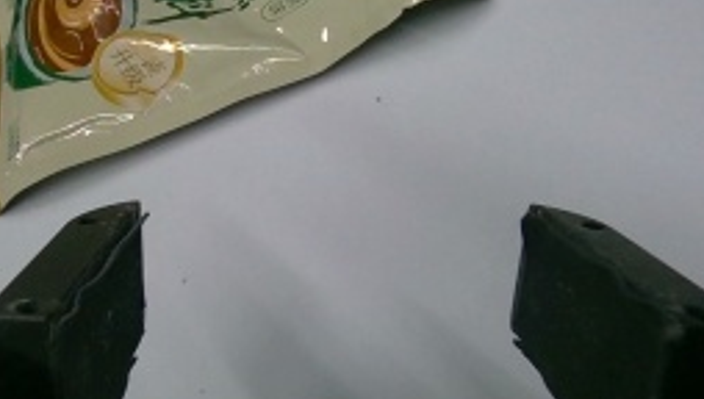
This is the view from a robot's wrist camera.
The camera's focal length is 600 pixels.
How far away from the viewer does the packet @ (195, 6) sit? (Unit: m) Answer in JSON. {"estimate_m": 0.198}
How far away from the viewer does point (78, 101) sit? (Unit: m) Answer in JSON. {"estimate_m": 0.178}
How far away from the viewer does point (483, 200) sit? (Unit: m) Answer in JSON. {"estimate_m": 0.148}
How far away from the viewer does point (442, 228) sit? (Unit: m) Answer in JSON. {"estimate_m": 0.146}
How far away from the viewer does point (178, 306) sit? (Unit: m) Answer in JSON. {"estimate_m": 0.146}
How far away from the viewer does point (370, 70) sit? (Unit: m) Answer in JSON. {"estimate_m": 0.180}
